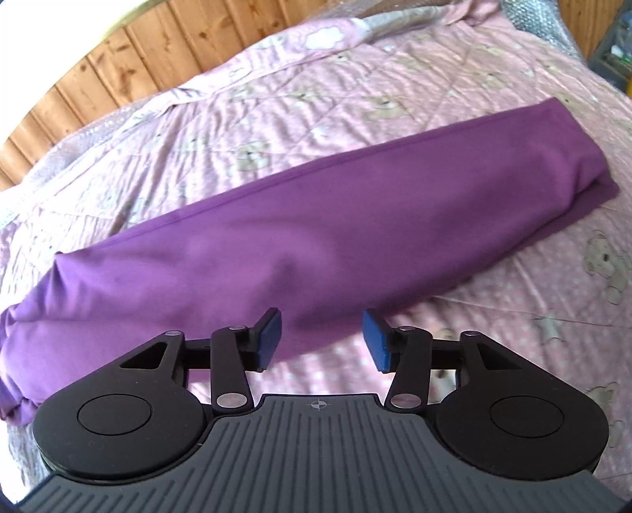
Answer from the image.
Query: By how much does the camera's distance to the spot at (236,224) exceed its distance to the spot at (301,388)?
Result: roughly 5.6 cm
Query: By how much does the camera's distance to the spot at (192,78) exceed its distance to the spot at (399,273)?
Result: roughly 23.1 cm
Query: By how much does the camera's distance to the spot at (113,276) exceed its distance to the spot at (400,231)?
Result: roughly 3.8 cm
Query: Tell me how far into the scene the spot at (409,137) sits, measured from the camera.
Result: roughly 23.6 cm
